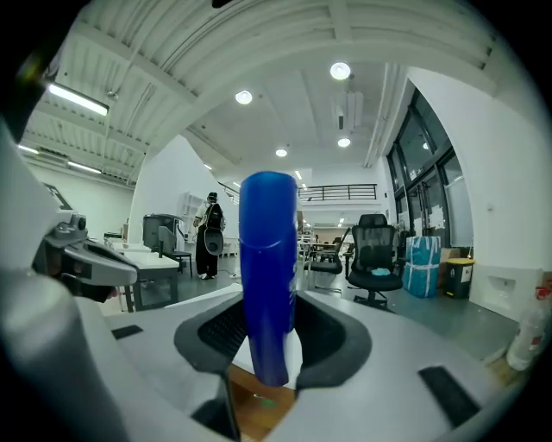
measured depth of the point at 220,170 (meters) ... 7.83
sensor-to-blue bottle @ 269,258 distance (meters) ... 0.08
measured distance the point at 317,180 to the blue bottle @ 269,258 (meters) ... 6.72
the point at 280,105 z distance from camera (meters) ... 3.62
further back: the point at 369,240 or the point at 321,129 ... point at 321,129
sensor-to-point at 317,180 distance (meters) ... 6.05
